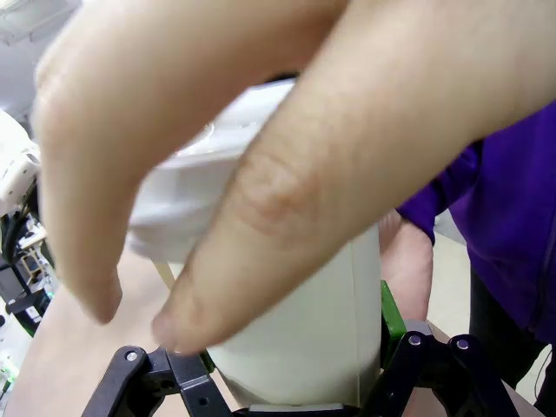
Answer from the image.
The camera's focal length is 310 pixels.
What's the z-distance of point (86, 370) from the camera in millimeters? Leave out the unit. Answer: 354
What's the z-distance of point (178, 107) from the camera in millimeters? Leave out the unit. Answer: 48
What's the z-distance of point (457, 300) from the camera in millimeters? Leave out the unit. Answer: 1343
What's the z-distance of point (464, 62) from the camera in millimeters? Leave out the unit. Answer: 45
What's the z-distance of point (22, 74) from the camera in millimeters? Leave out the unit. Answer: 2796
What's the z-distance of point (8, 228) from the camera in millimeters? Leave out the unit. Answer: 325
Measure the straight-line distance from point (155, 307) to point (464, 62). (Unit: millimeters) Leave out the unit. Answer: 509
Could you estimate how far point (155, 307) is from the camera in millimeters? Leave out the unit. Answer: 465
